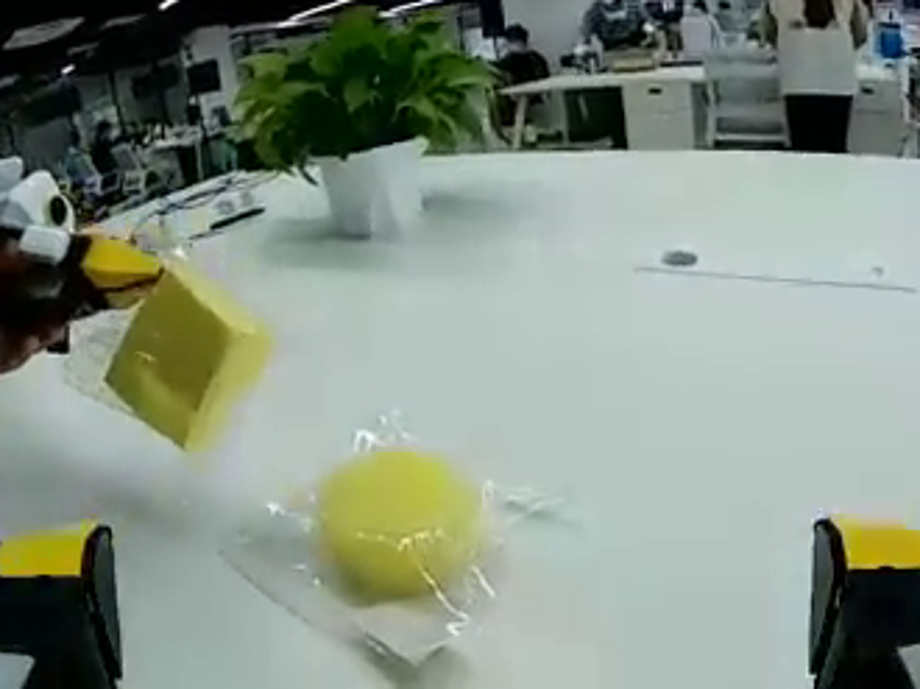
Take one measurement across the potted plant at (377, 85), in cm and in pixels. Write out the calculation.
Real size ~ 28.9 cm
Edges: (303, 174), (433, 21)
Apparent size = sqrt((433 - 303)**2 + (174 - 21)**2) = 201 px
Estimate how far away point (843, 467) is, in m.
0.273
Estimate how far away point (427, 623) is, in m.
0.238
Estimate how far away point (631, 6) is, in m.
3.922
